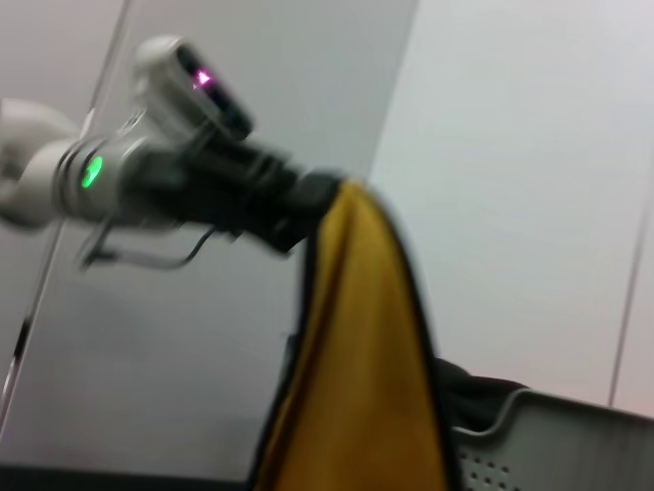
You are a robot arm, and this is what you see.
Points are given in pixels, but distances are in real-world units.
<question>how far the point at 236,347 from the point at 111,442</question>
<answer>17.6 cm</answer>
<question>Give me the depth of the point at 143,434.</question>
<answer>69.8 cm</answer>
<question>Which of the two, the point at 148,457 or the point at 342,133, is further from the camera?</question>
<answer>the point at 342,133</answer>
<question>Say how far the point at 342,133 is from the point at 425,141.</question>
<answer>11.5 cm</answer>
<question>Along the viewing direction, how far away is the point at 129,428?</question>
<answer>68.7 cm</answer>
